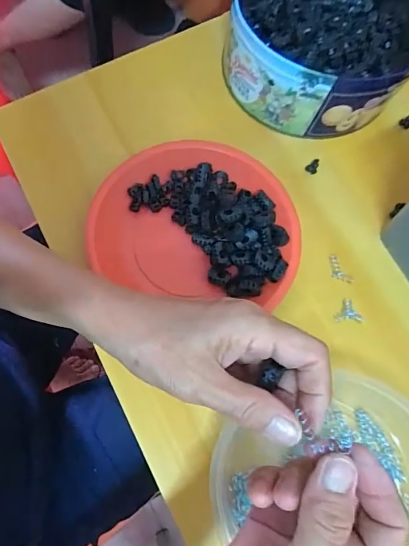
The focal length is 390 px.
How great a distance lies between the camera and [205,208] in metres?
0.388

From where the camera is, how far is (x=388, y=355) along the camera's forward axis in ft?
1.264

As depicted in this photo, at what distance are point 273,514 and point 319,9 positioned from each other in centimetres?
47.7

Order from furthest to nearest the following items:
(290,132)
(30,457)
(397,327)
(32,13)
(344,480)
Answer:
(32,13) > (290,132) > (397,327) > (30,457) > (344,480)

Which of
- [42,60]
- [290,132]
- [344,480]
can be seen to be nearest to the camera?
[344,480]

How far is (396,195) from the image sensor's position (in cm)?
44.9

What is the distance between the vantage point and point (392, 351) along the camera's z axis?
0.388 meters

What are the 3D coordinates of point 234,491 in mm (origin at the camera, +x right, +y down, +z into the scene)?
(23, 186, 325)

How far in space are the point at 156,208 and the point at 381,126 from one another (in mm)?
258

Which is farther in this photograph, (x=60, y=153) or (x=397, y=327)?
(x=60, y=153)

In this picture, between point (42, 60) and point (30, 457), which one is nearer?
point (30, 457)

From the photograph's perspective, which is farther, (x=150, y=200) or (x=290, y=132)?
(x=290, y=132)

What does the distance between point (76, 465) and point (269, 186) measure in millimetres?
349

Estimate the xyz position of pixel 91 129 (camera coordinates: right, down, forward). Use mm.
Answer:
(-140, -171, 470)

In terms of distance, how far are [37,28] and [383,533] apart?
2.787ft

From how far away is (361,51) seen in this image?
46.5 cm

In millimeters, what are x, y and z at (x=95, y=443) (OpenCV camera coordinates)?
(-124, 193, 408)

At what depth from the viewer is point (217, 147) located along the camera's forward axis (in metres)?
0.407

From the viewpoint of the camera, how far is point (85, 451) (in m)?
0.398

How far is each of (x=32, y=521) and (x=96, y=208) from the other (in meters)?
0.308

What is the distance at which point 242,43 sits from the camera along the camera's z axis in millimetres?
414

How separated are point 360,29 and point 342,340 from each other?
328 mm

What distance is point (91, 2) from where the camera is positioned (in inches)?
25.87
